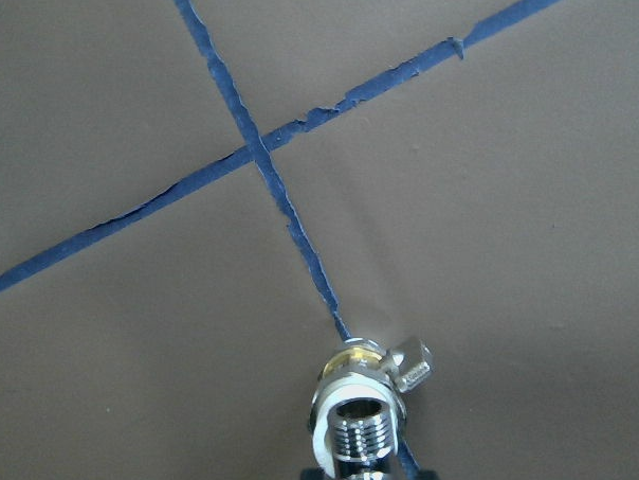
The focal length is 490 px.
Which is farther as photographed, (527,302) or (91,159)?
(91,159)

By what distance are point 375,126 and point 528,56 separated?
0.09 metres

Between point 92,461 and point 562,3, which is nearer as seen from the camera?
point 562,3

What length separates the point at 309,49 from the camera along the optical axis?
0.917 ft

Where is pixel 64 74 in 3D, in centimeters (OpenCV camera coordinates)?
(-15.5, -10.0, 29.7)

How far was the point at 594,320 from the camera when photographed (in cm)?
27.0

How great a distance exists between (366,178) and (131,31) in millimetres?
165

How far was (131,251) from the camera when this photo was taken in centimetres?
29.9

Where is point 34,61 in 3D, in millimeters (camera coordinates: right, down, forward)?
(-174, -109, 299)

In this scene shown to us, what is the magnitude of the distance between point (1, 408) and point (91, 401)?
62mm

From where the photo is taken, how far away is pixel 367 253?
11.11 inches

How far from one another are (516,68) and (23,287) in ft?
1.05

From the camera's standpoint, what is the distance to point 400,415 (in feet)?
0.66

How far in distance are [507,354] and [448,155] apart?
0.12 meters

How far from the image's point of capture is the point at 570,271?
27.0cm

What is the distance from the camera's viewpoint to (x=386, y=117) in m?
0.28

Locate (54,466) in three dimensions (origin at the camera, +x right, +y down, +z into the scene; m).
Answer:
(-0.168, 0.144, 0.313)

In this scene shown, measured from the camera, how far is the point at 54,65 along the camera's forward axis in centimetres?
29.8

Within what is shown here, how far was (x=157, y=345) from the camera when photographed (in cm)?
30.1

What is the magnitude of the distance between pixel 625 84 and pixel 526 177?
72 millimetres

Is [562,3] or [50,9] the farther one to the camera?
[50,9]
